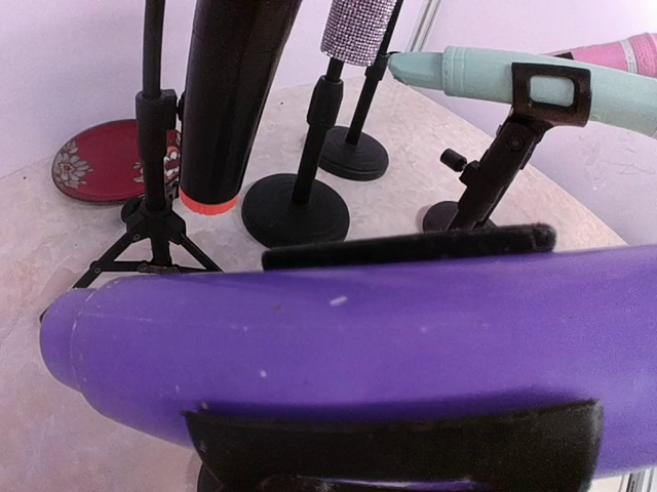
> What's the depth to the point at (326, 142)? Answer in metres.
The estimated depth of the point at (326, 142) from the camera is 0.453 m.
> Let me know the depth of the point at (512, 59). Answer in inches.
The camera sees the point at (512, 59) at a depth of 6.3 in.
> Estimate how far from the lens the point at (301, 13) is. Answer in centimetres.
Relative to the camera, the point at (301, 13) sits at a depth of 49.2 cm.
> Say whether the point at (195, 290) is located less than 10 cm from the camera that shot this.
Yes
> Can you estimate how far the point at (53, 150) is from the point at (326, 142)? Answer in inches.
The point at (326, 142) and the point at (53, 150) sit about 13.6 in from each other.
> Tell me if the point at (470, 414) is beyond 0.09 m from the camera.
No
